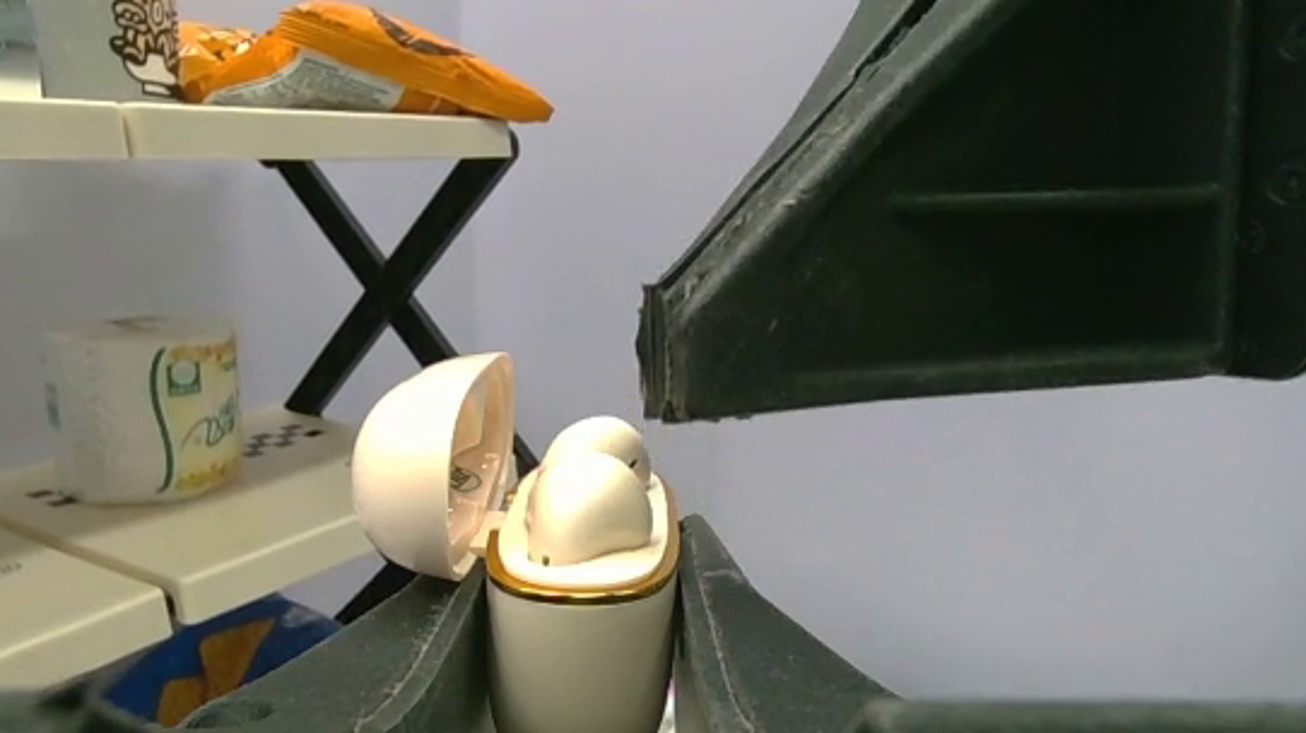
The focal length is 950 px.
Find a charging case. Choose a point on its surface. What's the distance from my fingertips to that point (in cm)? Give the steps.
Where the fingertips would meet: at (590, 540), depth ≈ 14.9 cm
Charging case: at (584, 628), depth ≈ 10.5 cm
Ahead = object depth − fingertip depth = 10.5 − 14.9 = -4.4 cm
Right of the fingertips ≈ 0.1 cm
Down from the fingertips ≈ 0.4 cm
Total distance = √(ahead² + right² + down²) = √((-4.4)² + 0.1² + 0.4²) = 4.4 cm
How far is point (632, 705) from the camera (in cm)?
11.0
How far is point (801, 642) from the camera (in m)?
0.094
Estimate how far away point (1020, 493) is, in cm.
71.2
